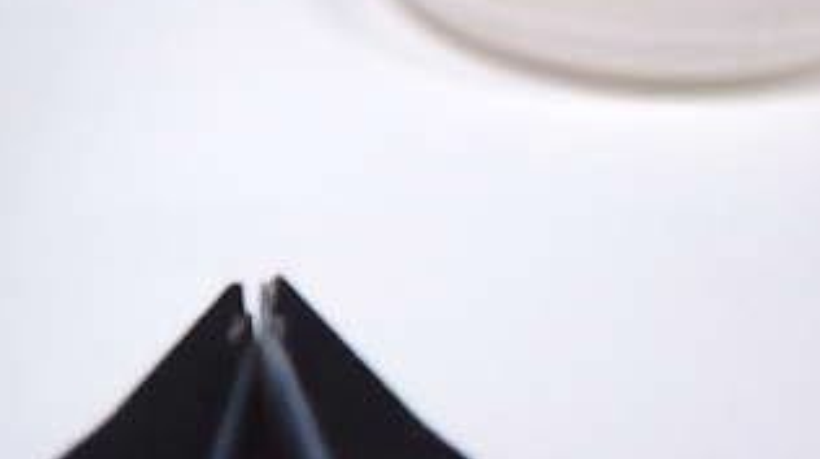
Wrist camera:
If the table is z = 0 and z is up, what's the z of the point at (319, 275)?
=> 0 mm
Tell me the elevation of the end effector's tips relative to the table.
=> 114 mm
